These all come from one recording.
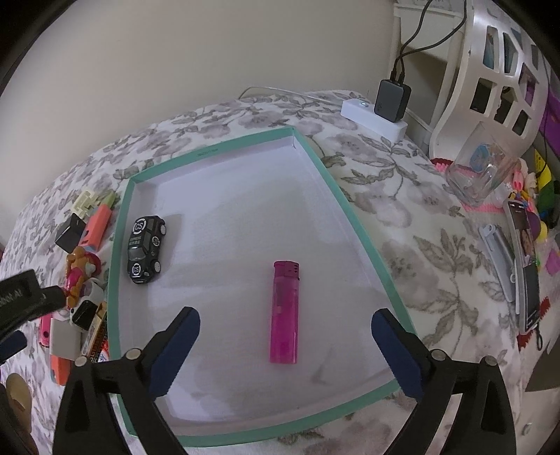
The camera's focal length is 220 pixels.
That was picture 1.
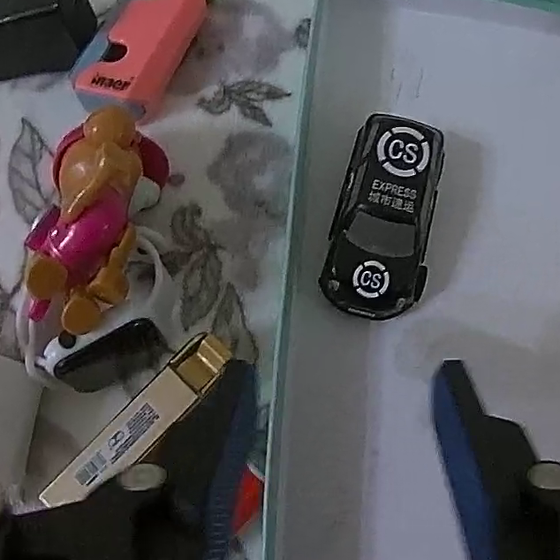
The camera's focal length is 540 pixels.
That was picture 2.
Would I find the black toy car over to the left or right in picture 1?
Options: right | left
left
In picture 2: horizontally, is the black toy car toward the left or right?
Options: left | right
right
